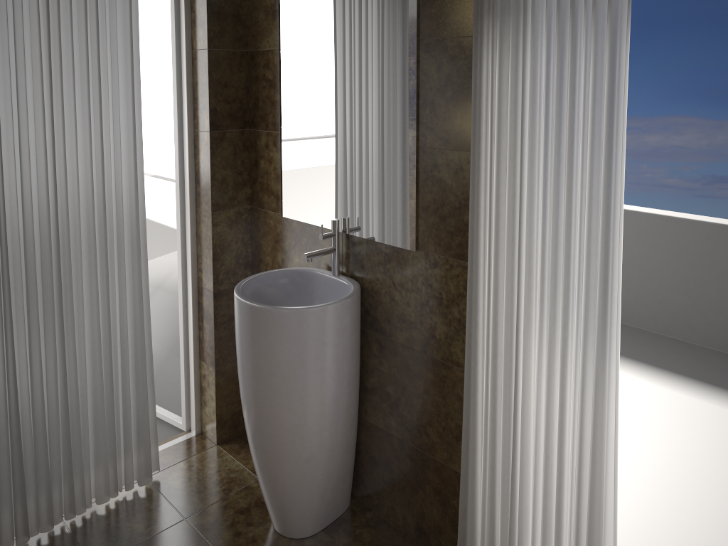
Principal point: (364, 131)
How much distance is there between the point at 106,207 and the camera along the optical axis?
236 centimetres

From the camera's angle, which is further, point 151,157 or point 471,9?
point 151,157

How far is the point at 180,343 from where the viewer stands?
9.42ft

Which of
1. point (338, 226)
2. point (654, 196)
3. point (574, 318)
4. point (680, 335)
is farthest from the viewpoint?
point (654, 196)

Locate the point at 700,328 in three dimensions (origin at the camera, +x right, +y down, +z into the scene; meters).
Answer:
(2.13, 1.25, 3.89)

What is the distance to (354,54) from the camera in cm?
226

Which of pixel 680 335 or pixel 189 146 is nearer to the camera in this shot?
pixel 189 146

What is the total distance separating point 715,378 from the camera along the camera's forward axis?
346 centimetres

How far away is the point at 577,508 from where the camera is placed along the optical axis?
5.52ft

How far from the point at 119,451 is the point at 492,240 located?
68.7 inches

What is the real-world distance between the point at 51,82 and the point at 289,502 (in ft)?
5.57

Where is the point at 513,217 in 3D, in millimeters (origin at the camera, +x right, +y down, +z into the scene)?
(433, 249, 1777)

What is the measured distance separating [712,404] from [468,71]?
2529mm

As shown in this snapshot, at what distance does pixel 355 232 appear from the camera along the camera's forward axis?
2.32 meters

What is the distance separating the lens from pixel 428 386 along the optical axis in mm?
2108

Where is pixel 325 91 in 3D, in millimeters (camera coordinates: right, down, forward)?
(-148, -157, 2390)

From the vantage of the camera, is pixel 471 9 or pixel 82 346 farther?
pixel 82 346

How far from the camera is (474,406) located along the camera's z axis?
1.90 meters

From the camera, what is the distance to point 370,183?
224 cm

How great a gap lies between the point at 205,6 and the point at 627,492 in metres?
2.67

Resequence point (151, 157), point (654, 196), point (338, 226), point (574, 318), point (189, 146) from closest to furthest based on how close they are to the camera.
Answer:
point (574, 318) → point (338, 226) → point (189, 146) → point (151, 157) → point (654, 196)

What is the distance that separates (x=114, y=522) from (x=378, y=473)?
100 centimetres

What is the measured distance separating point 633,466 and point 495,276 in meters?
1.55
